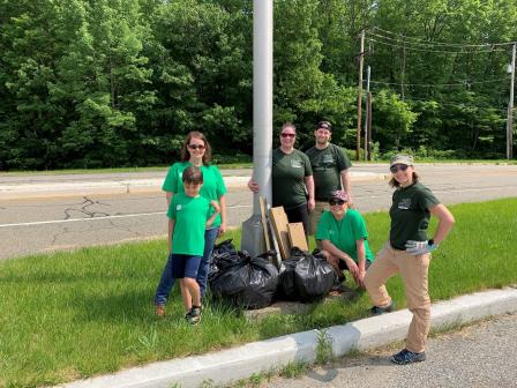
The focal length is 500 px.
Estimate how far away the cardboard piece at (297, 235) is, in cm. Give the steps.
Edge pixels: (298, 222), (303, 251)
Physical size ≈ 30.1 cm
Apparent size = √((303 - 298)² + (251 - 222)²) = 29 px
Distance = focal length · physical size / apparent size = 500 · 30.1 / 29 = 519.0 cm
